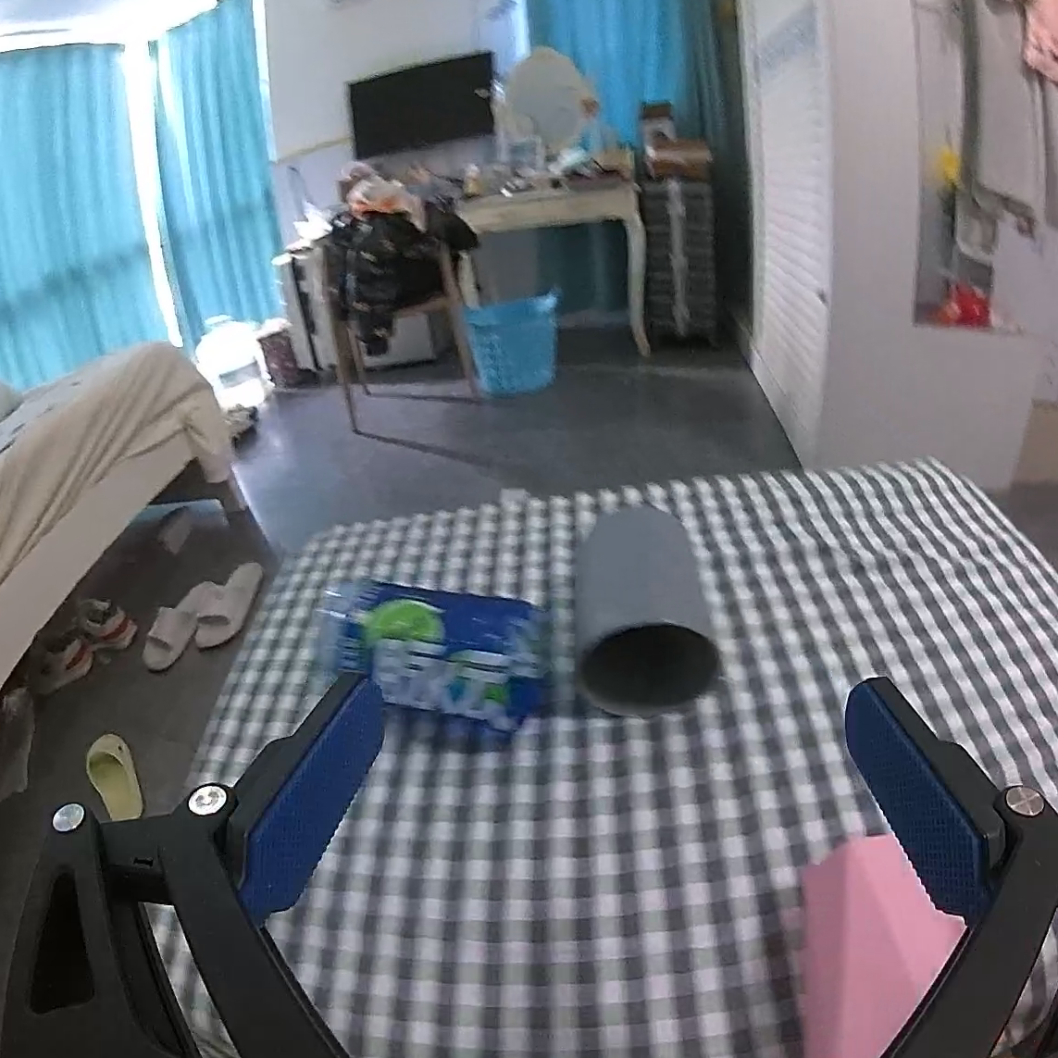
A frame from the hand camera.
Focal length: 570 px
Query: I'm about to grab the grey cylinder. How wide is it?
[A] 16 cm [B] 6 cm [C] 24 cm [D] 10 cm
Result: B
Query: Please tell me how long the grey cylinder is.
[A] 11 cm [B] 24 cm [C] 52 cm [D] 5 cm
Result: A
Query: Where along the depth axis is the grey cylinder, counting from the camera?
[A] 50 cm [B] 31 cm
Result: B
